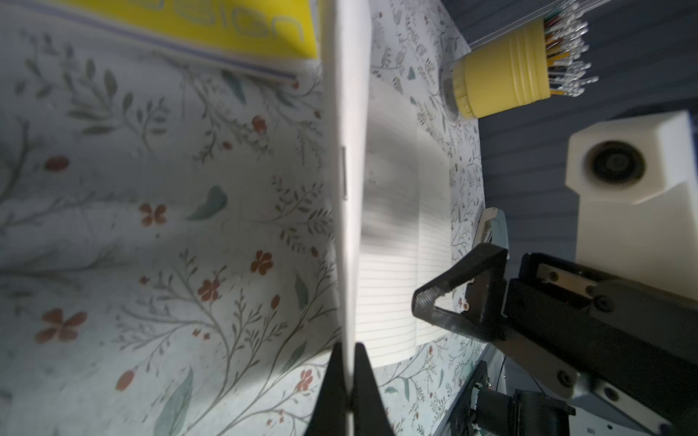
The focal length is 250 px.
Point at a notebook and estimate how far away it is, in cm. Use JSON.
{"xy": [398, 142], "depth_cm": 31.5}
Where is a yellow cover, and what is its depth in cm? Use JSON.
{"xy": [260, 28], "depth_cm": 15.1}
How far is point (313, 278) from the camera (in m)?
0.205
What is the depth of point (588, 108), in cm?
56.8
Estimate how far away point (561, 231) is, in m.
0.604
